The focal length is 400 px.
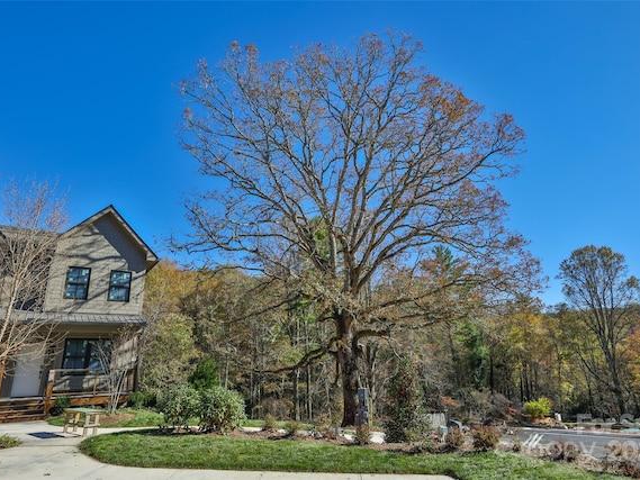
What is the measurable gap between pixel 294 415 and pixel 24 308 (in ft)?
56.5

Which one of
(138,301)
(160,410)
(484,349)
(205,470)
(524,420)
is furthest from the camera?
(484,349)

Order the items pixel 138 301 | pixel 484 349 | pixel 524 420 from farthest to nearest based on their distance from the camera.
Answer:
pixel 484 349
pixel 524 420
pixel 138 301

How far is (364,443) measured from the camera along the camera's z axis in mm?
8528

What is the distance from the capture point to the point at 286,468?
23.0 ft

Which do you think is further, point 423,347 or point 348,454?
point 423,347

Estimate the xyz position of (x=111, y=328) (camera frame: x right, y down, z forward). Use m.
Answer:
(-8.92, 3.81, 17.39)

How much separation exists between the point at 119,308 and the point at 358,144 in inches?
505

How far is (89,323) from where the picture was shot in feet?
53.0

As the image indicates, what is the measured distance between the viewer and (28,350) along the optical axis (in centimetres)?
1703

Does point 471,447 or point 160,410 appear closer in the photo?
point 471,447

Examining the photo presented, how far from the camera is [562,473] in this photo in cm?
623

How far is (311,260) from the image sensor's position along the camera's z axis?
15.8 metres

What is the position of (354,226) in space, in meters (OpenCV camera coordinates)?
(1.32, -0.51, 14.82)

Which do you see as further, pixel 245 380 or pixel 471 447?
pixel 245 380

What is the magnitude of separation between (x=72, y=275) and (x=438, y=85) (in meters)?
16.8

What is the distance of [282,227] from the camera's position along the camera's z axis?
14.7 m

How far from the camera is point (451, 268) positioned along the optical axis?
14548mm

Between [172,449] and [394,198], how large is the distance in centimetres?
976

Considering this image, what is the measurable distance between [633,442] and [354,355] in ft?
32.9

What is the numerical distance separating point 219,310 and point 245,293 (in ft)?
47.8

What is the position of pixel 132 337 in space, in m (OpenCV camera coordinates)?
(-7.71, 4.02, 16.63)

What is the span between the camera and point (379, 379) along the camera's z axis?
25854 millimetres
